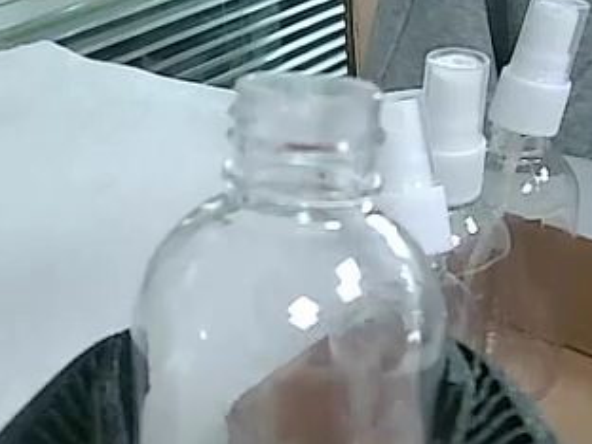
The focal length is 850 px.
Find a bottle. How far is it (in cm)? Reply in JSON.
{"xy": [293, 315], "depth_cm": 11.8}
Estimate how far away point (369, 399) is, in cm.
12.2
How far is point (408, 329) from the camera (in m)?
0.12
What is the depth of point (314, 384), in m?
0.12
